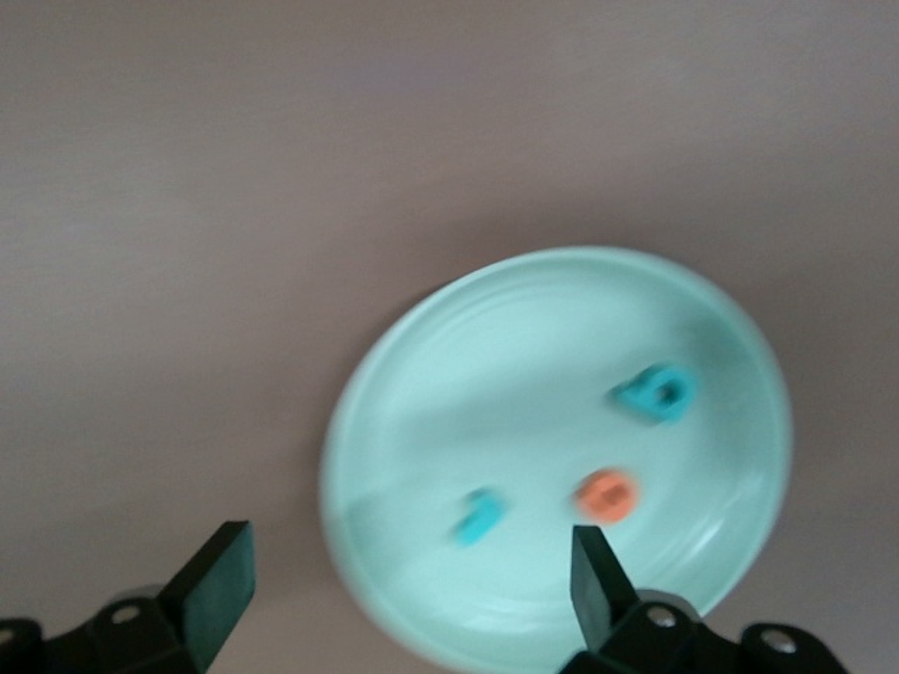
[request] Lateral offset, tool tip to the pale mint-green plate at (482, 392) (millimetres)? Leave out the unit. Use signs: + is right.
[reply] 25
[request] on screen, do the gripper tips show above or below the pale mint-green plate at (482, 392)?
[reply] below
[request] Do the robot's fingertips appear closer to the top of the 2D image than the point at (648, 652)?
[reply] yes
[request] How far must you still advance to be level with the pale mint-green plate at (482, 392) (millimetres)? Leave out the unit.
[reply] 81
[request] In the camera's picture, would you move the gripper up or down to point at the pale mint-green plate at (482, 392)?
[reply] up
